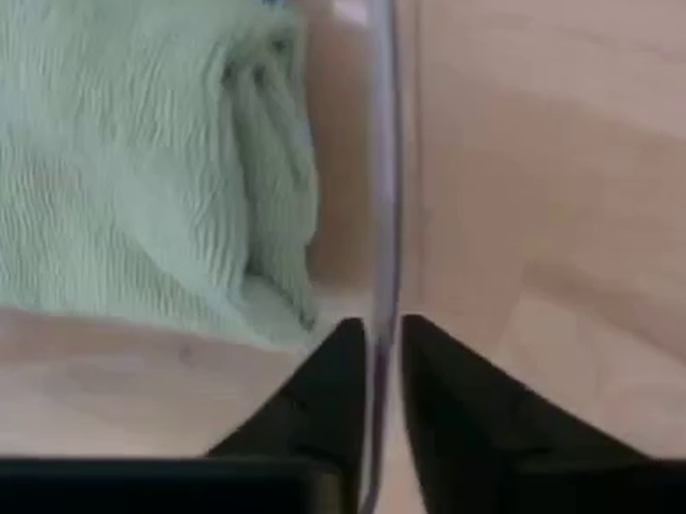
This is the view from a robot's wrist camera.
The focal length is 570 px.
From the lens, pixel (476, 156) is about 18.8 cm away.
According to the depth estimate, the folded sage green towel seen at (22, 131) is 17.4 cm from the camera.
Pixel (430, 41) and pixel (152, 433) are 19.7 cm apart.
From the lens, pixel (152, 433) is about 25.0 cm away.
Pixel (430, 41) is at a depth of 18.5 cm.
